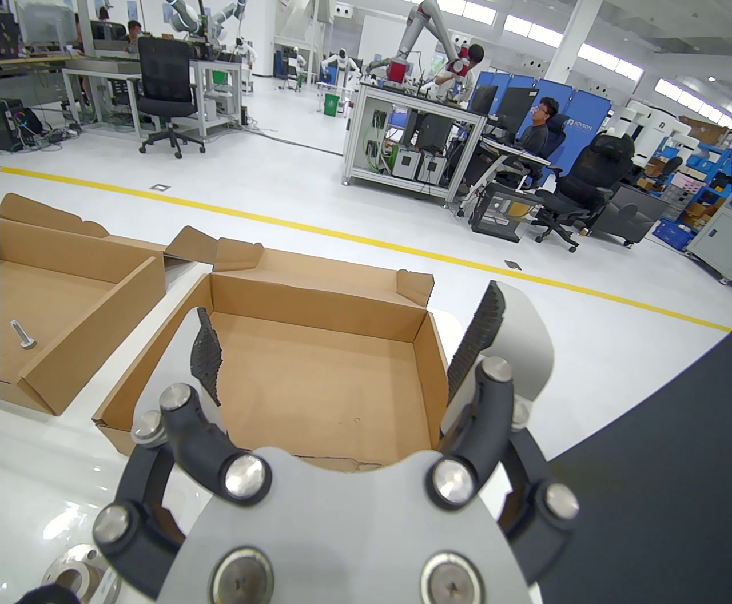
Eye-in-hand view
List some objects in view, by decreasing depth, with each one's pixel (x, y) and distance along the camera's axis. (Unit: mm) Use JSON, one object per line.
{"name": "green trash bin", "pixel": [331, 101], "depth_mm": 5555}
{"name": "black computer monitor", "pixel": [483, 98], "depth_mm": 2863}
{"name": "black office chair", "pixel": [581, 194], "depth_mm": 2851}
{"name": "black office chair", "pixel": [167, 87], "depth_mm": 2572}
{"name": "black computer monitor", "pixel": [516, 103], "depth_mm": 2334}
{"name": "open cardboard box", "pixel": [340, 365], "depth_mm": 374}

